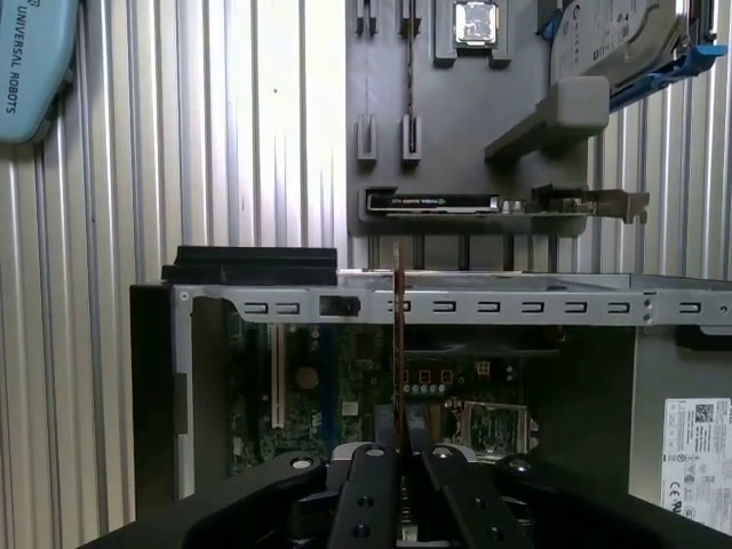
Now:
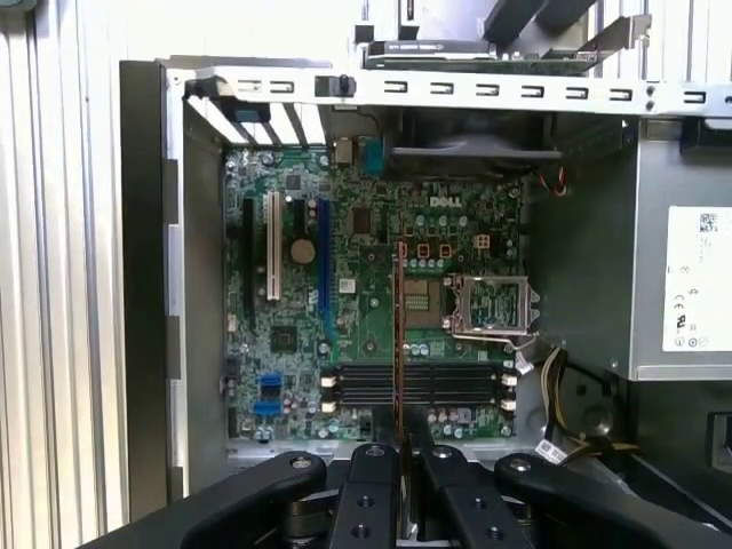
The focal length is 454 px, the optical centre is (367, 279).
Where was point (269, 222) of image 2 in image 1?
[273, 352]
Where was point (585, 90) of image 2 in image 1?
[583, 304]
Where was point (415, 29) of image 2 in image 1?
[417, 161]
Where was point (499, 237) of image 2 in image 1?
[499, 363]
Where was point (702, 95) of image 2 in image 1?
[697, 305]
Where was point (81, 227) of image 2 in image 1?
[88, 350]
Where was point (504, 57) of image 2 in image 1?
[505, 208]
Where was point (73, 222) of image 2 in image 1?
[80, 345]
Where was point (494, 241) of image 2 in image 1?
[494, 367]
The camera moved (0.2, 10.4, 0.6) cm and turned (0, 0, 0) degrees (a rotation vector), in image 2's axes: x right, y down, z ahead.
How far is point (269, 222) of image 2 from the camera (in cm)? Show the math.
In image 1: (273, 352)
Lens distortion: small
Corrected for the turn = (273, 352) rotated by (0, 0, 0) degrees = (273, 352)
Shift in y = 352 - 222 = 130 px
Pixels from centre = 352 - 279 = 73 px
Depth = (focal length × move down - pixels from centre × move ahead) / shift = (454 × 10.4 - 73 × 0.6) / 130 = (4721.6 - 43.8) / 130 = 4677.8 / 130 = 36.0 cm
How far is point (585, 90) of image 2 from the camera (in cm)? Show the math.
In image 1: (583, 304)
Lens distortion: small
Corrected for the turn = (583, 304) rotated by (0, 0, 0) degrees = (583, 304)
Shift in y = 304 - 90 = 214 px
Pixels from centre = 304 - 279 = 25 px
Depth = (focal length × move down - pixels from centre × move ahead) / shift = (454 × 10.4 - 25 × 0.6) / 214 = (4721.6 - 15) / 214 = 4706.6 / 214 = 22.0 cm
